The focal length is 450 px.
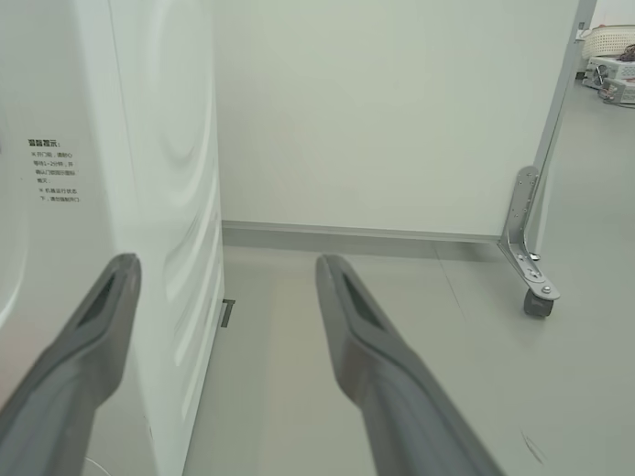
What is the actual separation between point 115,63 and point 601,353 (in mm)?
887

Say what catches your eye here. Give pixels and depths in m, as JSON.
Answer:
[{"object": "white partition", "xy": [394, 62], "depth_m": 0.866}]

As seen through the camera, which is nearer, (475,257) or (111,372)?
(111,372)

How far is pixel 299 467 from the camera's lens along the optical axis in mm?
591

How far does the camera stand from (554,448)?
26.49 inches

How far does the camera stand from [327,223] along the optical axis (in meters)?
1.01

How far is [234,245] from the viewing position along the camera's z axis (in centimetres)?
109.8

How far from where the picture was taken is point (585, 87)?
3302 millimetres

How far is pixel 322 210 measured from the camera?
994mm

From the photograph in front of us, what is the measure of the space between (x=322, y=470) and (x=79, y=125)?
0.53 m

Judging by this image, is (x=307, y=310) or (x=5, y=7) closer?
(x=5, y=7)

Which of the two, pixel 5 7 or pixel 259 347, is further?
pixel 259 347

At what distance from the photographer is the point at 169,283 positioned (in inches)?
18.17

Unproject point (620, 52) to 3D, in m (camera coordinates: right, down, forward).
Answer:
(1.935, -1.201, 3.406)

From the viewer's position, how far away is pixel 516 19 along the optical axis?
2.772ft

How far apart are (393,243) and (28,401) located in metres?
1.13

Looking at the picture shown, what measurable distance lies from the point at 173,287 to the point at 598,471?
59.8 centimetres

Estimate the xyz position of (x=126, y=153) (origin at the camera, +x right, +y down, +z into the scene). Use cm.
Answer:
(-14.2, -6.5, 31.8)
